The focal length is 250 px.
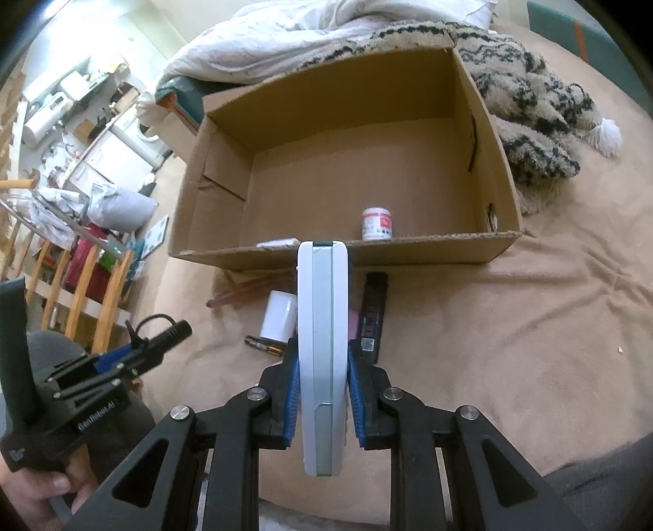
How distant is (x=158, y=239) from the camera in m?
1.334

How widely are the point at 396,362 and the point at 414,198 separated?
154 millimetres

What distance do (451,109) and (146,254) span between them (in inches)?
68.19

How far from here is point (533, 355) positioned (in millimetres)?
143

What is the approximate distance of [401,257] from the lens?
0.590 feet

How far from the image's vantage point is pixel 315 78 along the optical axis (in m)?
0.187

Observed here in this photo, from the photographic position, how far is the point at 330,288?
97 mm

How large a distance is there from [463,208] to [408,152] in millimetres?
86

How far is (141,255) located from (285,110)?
165.5 cm

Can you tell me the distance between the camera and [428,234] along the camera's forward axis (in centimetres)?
21.5

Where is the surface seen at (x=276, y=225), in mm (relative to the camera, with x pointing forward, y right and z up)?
(284, -57, 68)

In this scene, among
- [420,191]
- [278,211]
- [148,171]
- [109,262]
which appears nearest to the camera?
[420,191]

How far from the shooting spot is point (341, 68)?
0.565 feet

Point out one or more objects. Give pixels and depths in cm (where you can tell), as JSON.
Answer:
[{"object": "open cardboard box", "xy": [408, 245], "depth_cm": 13.6}, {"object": "patterned blanket", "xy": [527, 119]}, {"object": "small white jar", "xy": [376, 224], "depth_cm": 21.2}]

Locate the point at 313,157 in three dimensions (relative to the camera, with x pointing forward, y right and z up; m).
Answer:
(0.280, -0.014, 0.154)

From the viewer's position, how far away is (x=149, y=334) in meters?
0.318

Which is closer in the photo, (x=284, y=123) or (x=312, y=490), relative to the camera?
(x=312, y=490)

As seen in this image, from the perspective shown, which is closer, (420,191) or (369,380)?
(369,380)
